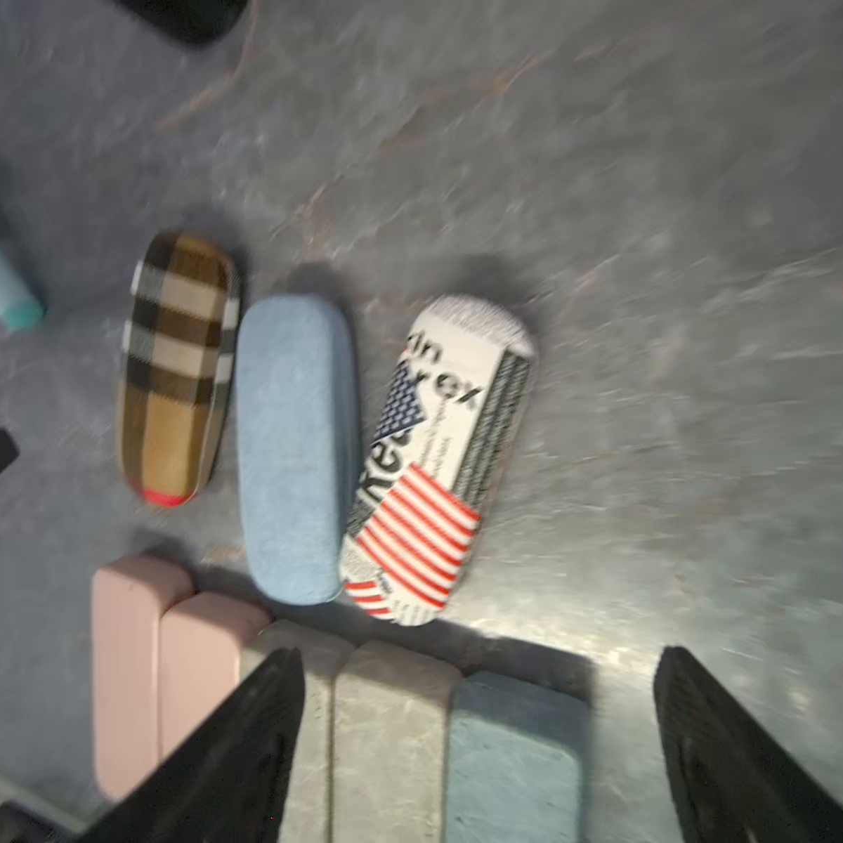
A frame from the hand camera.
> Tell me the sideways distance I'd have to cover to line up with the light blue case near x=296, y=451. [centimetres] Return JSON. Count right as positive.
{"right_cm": -9.4}
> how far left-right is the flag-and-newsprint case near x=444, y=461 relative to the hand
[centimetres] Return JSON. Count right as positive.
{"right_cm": -1.4}
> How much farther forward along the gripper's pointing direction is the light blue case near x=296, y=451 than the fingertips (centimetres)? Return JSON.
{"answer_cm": 15.0}
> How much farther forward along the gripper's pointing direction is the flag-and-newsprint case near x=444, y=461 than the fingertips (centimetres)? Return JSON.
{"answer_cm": 11.7}
